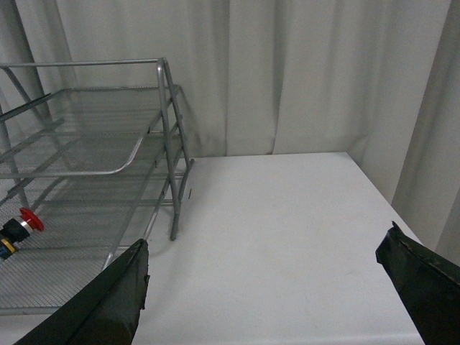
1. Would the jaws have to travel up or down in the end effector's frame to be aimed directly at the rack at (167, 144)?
Down.
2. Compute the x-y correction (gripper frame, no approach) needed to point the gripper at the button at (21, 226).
0.264 m left and 0.157 m down.
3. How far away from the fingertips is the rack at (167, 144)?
0.408 m.
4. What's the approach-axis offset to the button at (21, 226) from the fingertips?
0.192 m.
